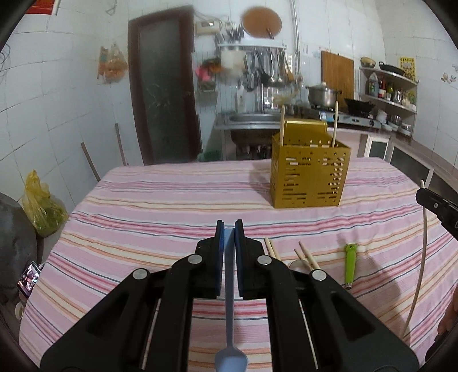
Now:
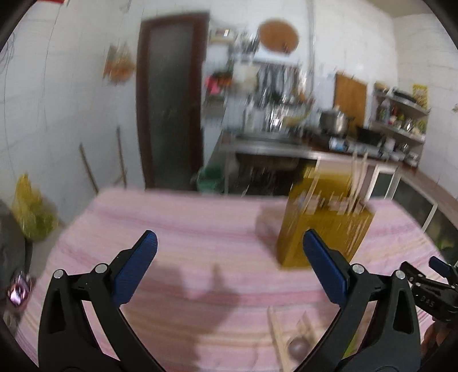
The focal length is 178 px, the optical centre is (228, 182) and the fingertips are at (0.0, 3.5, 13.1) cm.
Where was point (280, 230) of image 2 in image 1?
[270, 176]
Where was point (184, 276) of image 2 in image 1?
[188, 219]
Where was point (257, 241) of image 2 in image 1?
[252, 189]
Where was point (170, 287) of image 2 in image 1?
[176, 228]
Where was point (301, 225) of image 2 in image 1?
[282, 157]
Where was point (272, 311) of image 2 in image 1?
[268, 241]
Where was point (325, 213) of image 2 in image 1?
[302, 146]
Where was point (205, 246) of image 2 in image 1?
[205, 197]
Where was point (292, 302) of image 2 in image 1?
[288, 233]
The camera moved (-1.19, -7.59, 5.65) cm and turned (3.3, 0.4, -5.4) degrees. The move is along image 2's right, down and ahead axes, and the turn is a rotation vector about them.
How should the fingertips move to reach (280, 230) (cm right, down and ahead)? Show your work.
Same point in image 1: (270, 176)
Lens distortion: too large to triangulate
Depth by eye ≈ 31.3 cm
Right of the camera ≈ 9.7 cm
Down from the camera ≈ 9.0 cm
From the fingertips = (right, down, depth) − fingertips = (9.7, 9.0, 31.3) − (0.0, 3.5, 13.1) = (9.7, 5.5, 18.2) cm
Between the fingers? no
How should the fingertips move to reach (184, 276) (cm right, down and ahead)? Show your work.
Same point in image 1: (188, 219)
Lens distortion: too large to triangulate
Depth by eye ≈ 25.6 cm
Right of the camera ≈ -7.3 cm
Down from the camera ≈ 15.4 cm
From the fingertips = (right, down, depth) − fingertips = (-7.3, 15.4, 25.6) − (0.0, 3.5, 13.1) = (-7.3, 11.9, 12.5) cm
Between the fingers? no
